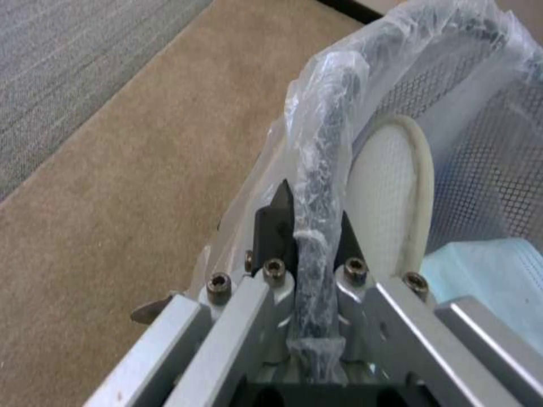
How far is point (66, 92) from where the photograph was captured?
54.3 centimetres

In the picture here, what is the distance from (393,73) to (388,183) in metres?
0.044

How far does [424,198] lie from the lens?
0.145m

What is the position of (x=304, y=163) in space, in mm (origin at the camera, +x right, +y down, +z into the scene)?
(13, -12, 111)

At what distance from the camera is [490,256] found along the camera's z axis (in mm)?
180

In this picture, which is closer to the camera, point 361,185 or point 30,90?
point 361,185

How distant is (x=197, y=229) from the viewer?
46.7 centimetres

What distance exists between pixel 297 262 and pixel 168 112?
1.821 ft

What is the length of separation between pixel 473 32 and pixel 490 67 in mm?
21

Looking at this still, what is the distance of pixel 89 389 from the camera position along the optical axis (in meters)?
0.329

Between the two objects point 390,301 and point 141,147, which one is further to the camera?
point 141,147

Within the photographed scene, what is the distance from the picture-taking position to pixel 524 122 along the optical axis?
0.506 feet

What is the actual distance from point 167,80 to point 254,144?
0.237 meters

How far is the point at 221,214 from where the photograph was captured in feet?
1.621

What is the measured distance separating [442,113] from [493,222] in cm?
7.3

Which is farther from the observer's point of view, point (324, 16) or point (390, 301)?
point (324, 16)

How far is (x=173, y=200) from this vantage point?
48.2cm

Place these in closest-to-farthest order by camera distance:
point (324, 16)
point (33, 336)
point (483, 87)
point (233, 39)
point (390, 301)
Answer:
point (390, 301), point (483, 87), point (33, 336), point (233, 39), point (324, 16)

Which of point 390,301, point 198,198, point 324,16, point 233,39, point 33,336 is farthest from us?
point 324,16

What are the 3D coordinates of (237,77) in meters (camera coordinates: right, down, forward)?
(-0.085, -0.242, 0.698)

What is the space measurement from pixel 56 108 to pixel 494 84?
2.145 feet

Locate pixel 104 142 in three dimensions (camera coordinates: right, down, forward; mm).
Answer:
(-310, -85, 507)

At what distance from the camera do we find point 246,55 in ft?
2.478
